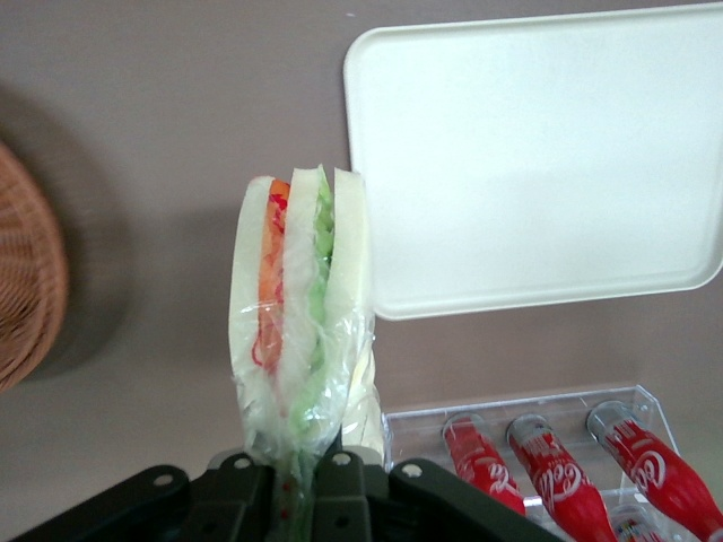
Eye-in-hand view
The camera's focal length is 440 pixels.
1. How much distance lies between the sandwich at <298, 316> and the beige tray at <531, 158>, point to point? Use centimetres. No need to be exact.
Close to 36 centimetres.
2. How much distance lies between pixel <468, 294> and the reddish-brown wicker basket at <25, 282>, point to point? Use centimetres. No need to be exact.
Close to 43 centimetres.
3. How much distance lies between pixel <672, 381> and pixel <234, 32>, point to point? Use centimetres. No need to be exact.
Close to 59 centimetres.
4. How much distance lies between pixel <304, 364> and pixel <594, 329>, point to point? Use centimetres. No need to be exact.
Close to 45 centimetres.
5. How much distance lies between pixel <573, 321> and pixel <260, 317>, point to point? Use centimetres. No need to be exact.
Close to 43 centimetres.
